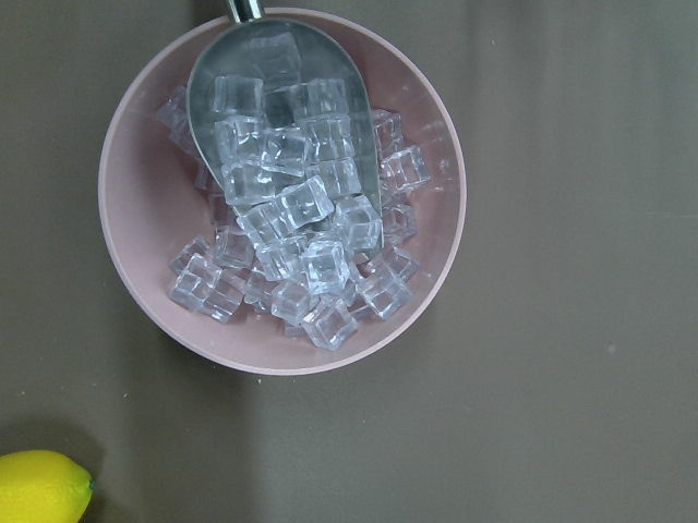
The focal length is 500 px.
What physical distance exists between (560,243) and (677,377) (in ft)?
0.469

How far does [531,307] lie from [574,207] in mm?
82

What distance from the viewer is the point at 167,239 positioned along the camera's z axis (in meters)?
0.322

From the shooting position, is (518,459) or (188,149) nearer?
(188,149)

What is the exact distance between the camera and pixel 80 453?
0.370 m

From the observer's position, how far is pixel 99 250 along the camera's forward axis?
0.365m

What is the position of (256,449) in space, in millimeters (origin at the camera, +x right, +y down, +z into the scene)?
(-70, 142, 378)

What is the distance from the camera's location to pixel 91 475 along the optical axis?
0.371 meters

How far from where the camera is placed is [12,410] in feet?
1.202

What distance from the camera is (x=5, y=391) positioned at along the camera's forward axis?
0.366 m

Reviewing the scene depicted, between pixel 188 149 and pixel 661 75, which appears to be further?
pixel 661 75

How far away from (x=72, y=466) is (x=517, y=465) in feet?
1.068

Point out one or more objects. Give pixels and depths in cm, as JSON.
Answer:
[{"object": "pink ice bowl", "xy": [446, 208], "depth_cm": 30.1}]

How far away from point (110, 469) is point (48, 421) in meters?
0.057

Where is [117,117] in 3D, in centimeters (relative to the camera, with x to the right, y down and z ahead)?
(-12.4, -7.6, 26.8)

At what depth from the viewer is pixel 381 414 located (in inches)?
15.01

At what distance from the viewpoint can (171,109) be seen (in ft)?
0.978

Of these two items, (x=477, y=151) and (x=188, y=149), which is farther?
(x=477, y=151)
